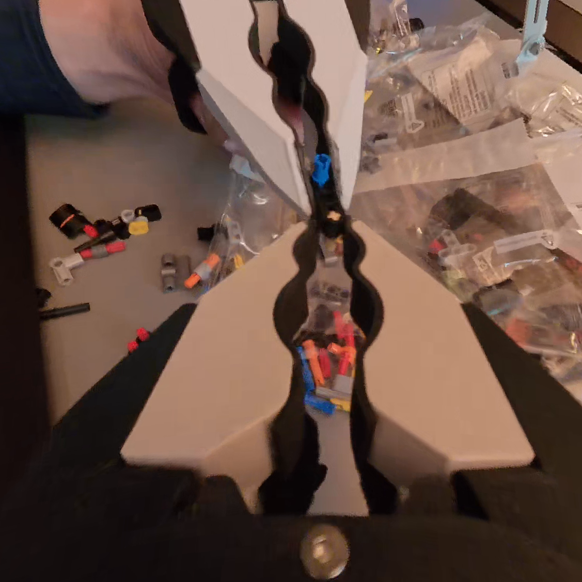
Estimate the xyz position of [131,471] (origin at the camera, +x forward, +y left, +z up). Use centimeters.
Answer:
(6.6, 2.3, -2.6)

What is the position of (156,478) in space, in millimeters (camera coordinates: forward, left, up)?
(65, 19, -27)

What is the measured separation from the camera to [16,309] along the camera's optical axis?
8.77 inches

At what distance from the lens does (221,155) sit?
31.0cm

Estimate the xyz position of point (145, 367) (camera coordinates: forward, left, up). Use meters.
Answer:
(0.082, 0.027, -0.014)

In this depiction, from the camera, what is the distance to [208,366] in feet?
0.267

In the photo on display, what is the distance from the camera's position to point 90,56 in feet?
0.822

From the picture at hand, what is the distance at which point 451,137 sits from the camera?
287 mm

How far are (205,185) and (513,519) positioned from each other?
0.276m

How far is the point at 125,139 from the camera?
12.53 inches

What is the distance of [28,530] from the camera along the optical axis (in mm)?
61

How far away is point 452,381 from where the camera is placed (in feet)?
0.245

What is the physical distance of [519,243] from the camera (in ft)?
0.769
